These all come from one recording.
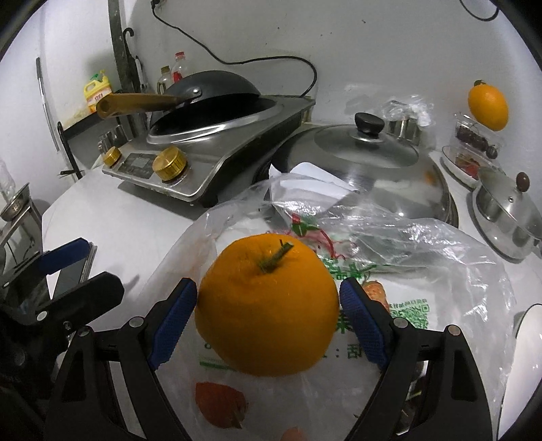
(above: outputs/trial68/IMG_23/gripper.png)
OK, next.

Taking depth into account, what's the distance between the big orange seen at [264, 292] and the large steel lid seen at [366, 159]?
Approx. 8.0 inches
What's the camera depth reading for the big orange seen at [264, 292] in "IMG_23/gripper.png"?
Approx. 3.7 inches
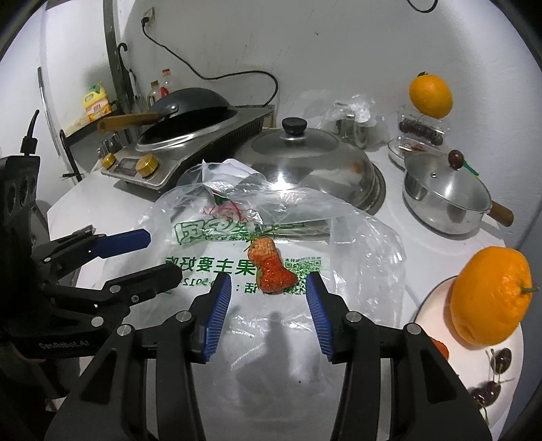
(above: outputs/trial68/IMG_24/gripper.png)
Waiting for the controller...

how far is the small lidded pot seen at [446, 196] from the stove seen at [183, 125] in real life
Approx. 20.9 inches
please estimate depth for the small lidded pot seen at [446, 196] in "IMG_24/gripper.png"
Approx. 7.6 inches
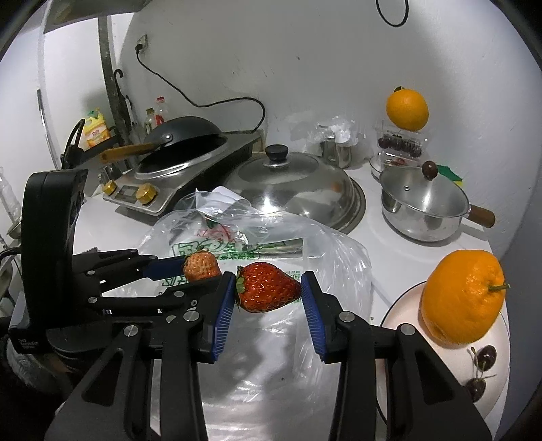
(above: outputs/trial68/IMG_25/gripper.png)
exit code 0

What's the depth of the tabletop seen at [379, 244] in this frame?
Approx. 11.0 inches
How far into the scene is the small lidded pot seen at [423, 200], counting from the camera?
Approx. 9.6 inches
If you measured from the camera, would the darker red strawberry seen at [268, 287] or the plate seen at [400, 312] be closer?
The darker red strawberry
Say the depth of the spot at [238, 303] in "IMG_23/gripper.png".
Approx. 3.7 inches
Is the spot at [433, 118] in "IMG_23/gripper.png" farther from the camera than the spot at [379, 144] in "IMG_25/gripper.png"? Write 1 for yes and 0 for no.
0
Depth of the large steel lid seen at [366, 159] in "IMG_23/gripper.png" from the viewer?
Approx. 8.7 inches
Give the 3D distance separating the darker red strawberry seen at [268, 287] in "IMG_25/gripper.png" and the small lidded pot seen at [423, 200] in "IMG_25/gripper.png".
Approx. 10.9 inches
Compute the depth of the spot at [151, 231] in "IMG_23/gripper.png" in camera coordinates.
Approx. 10.4 inches
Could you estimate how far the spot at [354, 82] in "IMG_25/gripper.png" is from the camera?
Approx. 16.7 inches
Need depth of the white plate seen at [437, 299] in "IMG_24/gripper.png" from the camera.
Approx. 5.7 inches
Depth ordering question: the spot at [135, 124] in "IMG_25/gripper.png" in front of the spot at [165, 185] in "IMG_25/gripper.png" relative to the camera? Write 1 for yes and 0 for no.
0
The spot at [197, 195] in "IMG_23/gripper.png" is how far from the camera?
Approx. 7.9 inches
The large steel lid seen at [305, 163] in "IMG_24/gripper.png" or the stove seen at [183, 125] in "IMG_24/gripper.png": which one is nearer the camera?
The large steel lid
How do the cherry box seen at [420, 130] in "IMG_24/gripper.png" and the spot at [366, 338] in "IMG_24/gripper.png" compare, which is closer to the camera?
The spot at [366, 338] in "IMG_24/gripper.png"
